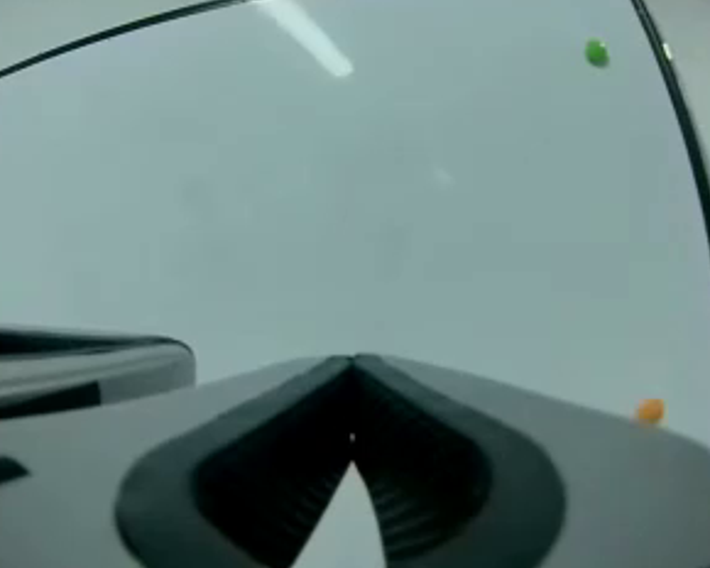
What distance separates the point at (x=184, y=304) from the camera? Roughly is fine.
41 cm
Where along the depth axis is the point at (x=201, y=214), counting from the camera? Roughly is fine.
41 cm
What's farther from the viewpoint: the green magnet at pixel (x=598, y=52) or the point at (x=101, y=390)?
the green magnet at pixel (x=598, y=52)
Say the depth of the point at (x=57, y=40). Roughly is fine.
86 cm
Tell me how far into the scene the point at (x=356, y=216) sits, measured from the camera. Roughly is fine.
38 cm
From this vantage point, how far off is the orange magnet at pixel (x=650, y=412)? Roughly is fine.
33 cm
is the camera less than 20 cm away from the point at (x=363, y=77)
no
